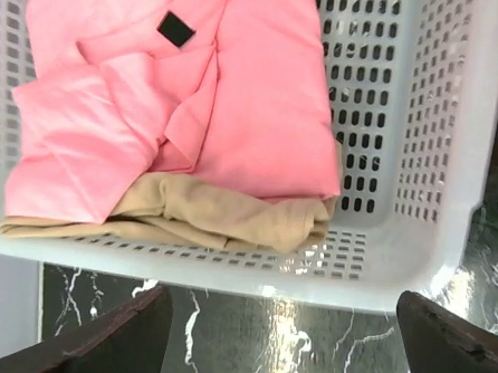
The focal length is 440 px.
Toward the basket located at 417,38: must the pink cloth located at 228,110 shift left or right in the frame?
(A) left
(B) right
(B)
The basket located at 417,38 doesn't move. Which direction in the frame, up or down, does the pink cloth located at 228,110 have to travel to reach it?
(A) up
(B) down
(A)
